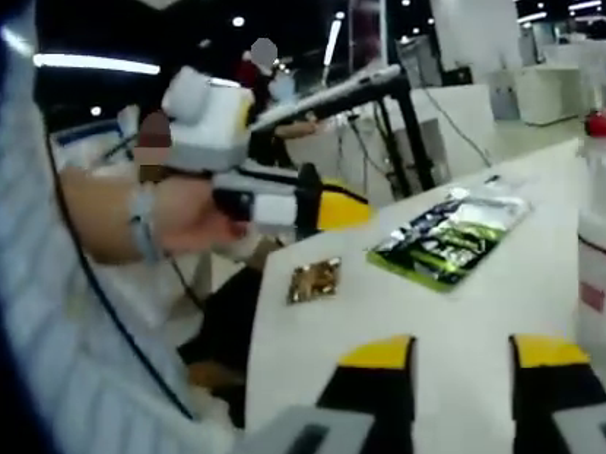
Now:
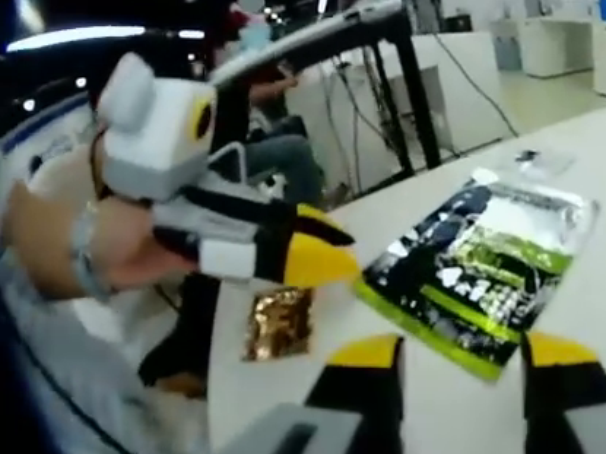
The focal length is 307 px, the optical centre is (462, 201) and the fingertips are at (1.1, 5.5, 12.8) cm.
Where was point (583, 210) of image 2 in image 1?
[520, 206]
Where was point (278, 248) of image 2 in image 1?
[312, 202]
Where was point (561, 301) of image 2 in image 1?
[497, 254]
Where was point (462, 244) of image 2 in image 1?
[438, 229]
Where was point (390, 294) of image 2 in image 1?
[390, 258]
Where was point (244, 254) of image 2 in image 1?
[288, 205]
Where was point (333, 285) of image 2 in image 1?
[352, 252]
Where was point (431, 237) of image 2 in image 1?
[420, 227]
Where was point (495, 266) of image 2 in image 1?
[458, 239]
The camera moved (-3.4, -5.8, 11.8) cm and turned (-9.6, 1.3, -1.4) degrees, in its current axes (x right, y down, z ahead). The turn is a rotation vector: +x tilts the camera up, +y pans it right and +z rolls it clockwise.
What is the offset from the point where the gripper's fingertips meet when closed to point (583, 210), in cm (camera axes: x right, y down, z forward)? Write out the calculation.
In image 1: (520, 206)
Lens distortion: too large to triangulate
Depth ~ 23.2 cm
Right of the camera ~ 9.7 cm
Down from the camera ~ 0.8 cm
Offset = (right, down, depth) - fingertips = (9.7, 0.8, 23.2) - (1.1, 5.5, 12.8) = (8.6, -4.7, 10.4) cm
Between the fingers? no
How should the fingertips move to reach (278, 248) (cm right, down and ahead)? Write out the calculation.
In image 1: (312, 202)
Lens distortion: too large to triangulate
Depth ~ 15.4 cm
Right of the camera ~ -10.7 cm
Down from the camera ~ 2.8 cm
Offset = (right, down, depth) - fingertips = (-10.7, 2.8, 15.4) - (1.1, 5.5, 12.8) = (-11.8, -2.7, 2.6) cm
Between the fingers? no
